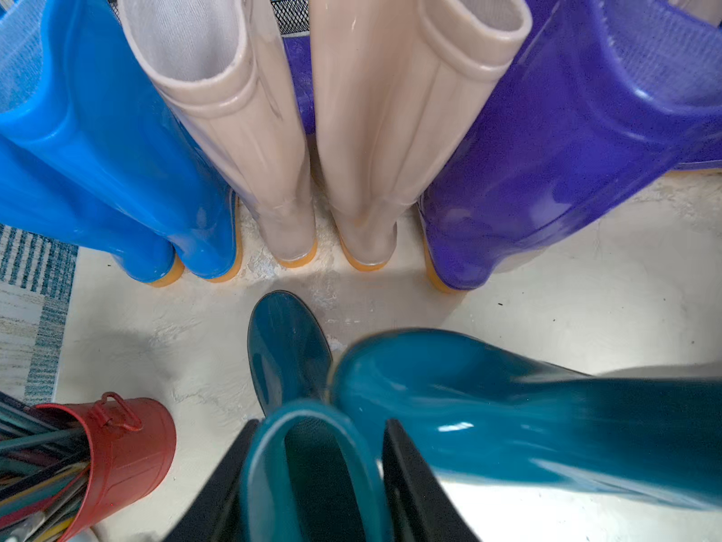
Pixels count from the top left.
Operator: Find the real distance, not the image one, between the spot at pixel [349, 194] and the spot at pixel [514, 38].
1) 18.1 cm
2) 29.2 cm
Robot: 1)
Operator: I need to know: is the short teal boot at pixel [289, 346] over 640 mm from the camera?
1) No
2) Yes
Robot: 1)
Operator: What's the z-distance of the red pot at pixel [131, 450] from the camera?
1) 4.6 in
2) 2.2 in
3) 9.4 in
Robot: 3)
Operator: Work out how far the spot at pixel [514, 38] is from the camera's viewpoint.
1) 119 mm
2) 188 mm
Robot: 1)
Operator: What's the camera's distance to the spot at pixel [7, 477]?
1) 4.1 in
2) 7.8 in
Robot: 2)
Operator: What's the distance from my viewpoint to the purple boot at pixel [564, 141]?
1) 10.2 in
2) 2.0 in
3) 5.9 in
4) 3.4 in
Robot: 3)
